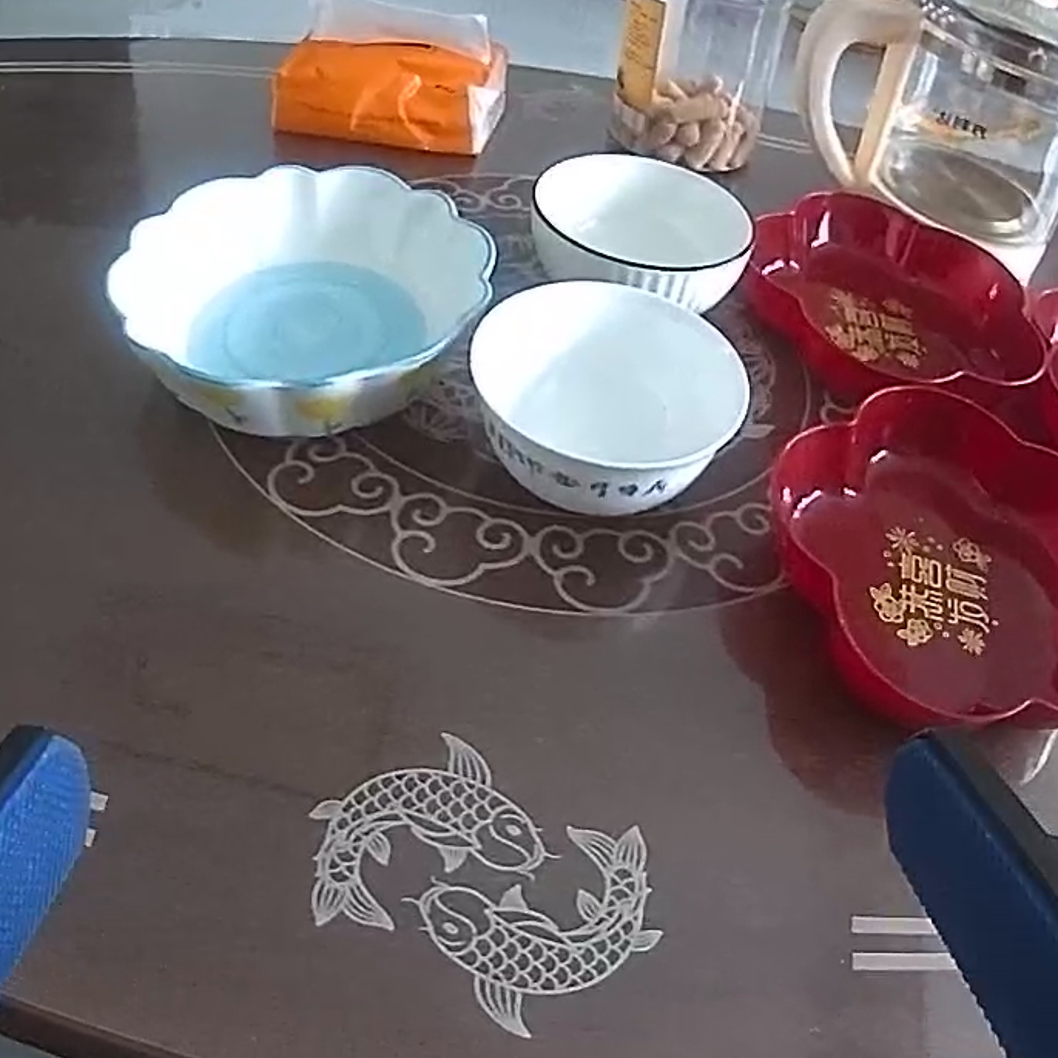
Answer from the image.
The scalloped bowl at x=293, y=301 doesn't move. Which way, right or left, does the plain white bowl at x=609, y=392 need to travel in the image to reach it?
Answer:
left
To end up at the glossy red plate at x=970, y=572, should the plain white bowl at x=609, y=392 be nudged left or right?
Answer:
right
To bring the scalloped bowl at x=293, y=301 over to the glossy red plate at x=970, y=572, does the robot need to move it down or up in the image?
Answer:
down
